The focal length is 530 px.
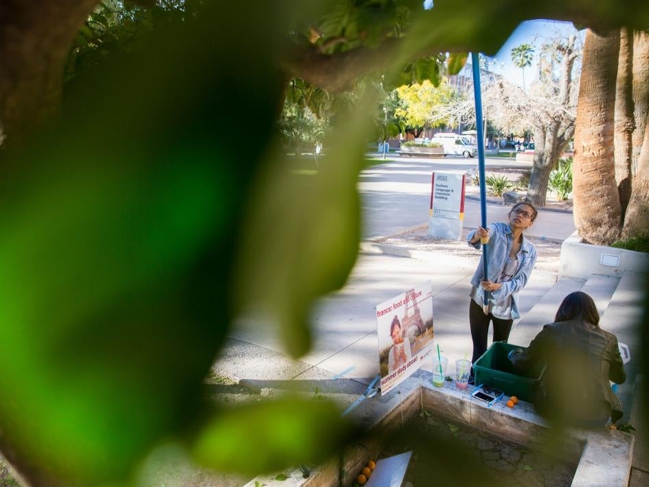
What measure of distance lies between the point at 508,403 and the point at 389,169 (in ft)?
10.0

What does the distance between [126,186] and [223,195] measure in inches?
1.7

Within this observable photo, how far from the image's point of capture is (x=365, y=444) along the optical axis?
20.4 inches

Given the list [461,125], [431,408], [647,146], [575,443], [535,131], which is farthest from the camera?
[535,131]

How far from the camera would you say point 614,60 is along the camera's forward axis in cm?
25

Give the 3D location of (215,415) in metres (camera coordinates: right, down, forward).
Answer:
(-0.07, 0.11, 0.34)

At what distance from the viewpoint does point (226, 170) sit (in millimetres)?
254

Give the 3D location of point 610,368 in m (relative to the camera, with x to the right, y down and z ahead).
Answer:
(1.40, 0.61, 2.60)

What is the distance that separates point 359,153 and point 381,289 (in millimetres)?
5097

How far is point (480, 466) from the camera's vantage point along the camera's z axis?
52 cm

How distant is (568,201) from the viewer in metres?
11.7

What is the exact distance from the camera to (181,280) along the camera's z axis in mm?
253

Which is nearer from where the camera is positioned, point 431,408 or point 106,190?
point 106,190

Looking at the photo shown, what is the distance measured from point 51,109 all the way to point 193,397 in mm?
166

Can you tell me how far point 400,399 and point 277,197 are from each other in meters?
1.90

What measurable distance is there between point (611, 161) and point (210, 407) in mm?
330

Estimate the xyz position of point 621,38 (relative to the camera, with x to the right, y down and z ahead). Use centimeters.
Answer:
(14, -9, 25)

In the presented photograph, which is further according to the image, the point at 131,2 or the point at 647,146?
the point at 131,2

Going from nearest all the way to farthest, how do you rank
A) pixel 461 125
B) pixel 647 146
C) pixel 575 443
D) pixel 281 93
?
pixel 647 146
pixel 281 93
pixel 461 125
pixel 575 443

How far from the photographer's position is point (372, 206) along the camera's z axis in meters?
0.27

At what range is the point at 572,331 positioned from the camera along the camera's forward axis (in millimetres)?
2466

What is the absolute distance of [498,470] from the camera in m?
0.64
